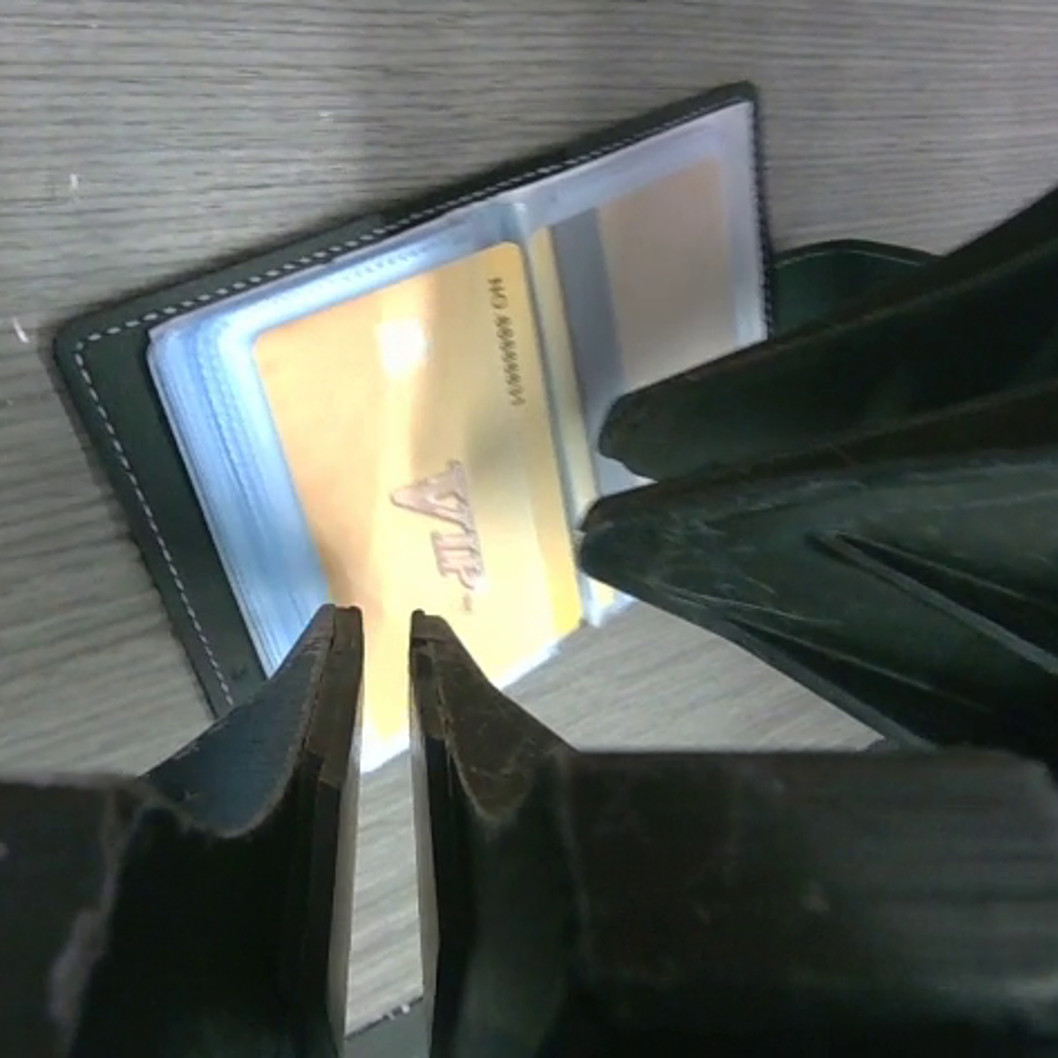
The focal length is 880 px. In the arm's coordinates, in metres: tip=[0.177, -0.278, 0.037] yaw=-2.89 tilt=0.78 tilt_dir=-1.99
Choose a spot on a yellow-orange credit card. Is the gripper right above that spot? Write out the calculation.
Yellow-orange credit card: at (408, 403)
Spot straight below the gripper: (336, 603)
Error right in the picture ≈ 0.014 m
Error up in the picture ≈ 0.037 m
Picture right, in the arm's axes = (cos(yaw), sin(yaw)) = (cos(-2.89), sin(-2.89)) = (-0.969, -0.249)
Picture up, in the arm's axes = (-sin(yaw), cos(yaw)) = (0.249, -0.969)
Move = error right × picture right + error up × picture up = 0.014 × (-0.969, -0.249) + 0.037 × (0.249, -0.969) = (-0.004, -0.039) m
Target = tip + move = (0.177, -0.278) + (-0.004, -0.039) = (0.173, -0.317) m
Length of the move = √((-0.004)² + (-0.039)²) = 0.039 m
Lined up (within 0.02 m)? 0.039 ≥ 0.02, so no
